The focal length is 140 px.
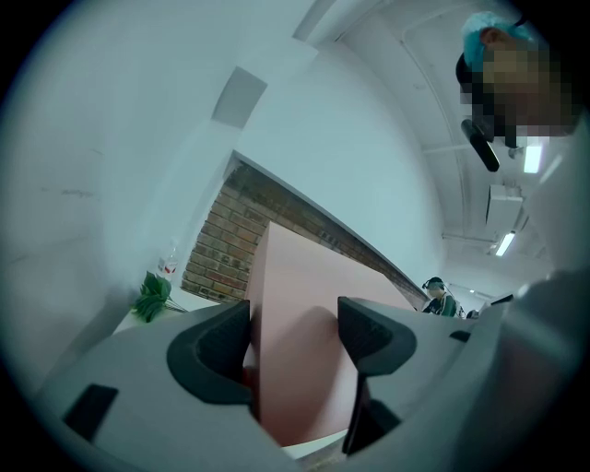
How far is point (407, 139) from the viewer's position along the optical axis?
46.14 inches

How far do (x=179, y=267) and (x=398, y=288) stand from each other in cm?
257.6

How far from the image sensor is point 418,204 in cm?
142.5

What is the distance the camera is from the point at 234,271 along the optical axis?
78.1 cm

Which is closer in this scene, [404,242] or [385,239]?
[385,239]

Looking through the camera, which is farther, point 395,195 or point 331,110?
point 395,195

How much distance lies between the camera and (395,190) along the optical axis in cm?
112.1

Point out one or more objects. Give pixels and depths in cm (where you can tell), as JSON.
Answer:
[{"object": "small bottle", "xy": [168, 263], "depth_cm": 38.5}, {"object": "folder", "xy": [304, 304]}]

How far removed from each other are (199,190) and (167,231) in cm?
20.8

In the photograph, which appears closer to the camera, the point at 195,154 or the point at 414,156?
the point at 195,154

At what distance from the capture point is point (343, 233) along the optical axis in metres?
1.092

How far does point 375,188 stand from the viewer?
3.237ft

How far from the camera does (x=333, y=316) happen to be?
94mm

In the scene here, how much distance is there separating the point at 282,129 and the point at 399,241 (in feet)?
4.850

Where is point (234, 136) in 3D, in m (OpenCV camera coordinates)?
(-0.254, -0.417, 0.502)

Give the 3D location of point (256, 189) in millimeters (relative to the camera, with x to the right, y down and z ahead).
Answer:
(-215, -259, 773)

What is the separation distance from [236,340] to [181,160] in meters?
0.633

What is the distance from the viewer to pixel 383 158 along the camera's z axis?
3.282 ft
